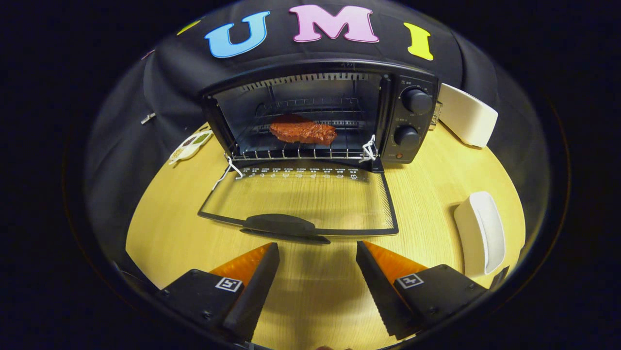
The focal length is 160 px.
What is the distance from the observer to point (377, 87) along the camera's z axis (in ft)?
0.52

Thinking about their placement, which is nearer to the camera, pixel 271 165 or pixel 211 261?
pixel 211 261

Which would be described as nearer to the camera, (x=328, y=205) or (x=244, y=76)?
(x=244, y=76)

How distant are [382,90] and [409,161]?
14.2cm

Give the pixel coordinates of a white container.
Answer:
[465, 113]

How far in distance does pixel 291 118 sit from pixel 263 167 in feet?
0.37

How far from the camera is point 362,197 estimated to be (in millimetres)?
223

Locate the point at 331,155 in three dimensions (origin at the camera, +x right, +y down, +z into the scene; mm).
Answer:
(24, -43, 230)

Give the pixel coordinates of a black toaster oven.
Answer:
[316,113]

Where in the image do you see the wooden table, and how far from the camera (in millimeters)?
[316,292], 133 millimeters

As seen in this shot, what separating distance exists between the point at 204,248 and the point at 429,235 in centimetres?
32.6

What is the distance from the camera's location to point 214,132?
22.0 cm

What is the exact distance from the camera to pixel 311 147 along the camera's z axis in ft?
0.81

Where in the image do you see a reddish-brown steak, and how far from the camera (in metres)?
(301, 131), 0.219 metres

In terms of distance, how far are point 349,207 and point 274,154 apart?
14.6cm

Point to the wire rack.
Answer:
(296, 153)

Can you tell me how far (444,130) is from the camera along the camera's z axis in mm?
360

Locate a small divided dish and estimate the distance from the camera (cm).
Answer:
[190, 146], 39.1 cm

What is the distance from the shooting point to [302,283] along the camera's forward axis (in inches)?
5.60

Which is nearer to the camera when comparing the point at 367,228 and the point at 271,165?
the point at 367,228

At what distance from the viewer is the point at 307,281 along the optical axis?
144mm

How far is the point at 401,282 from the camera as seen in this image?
0.202 ft

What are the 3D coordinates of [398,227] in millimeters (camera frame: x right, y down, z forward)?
(111, 70, 182)
